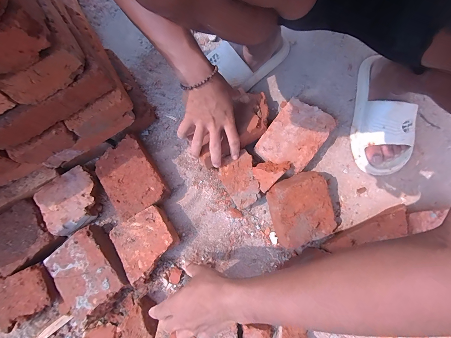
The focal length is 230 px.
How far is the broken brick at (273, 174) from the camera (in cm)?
44.6
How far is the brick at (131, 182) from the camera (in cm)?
48.8
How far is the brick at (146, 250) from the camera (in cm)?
46.2
